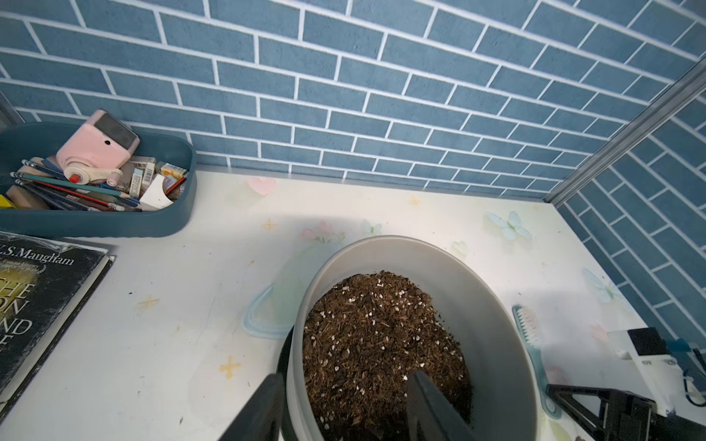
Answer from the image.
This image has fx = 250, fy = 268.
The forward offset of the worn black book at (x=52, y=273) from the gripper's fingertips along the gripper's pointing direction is 0.183 m.
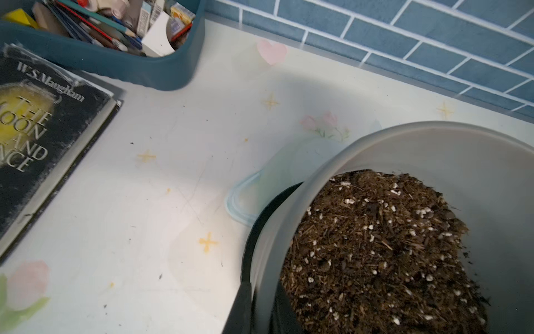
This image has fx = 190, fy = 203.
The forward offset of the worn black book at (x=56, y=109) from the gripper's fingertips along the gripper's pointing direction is 0.179 m.
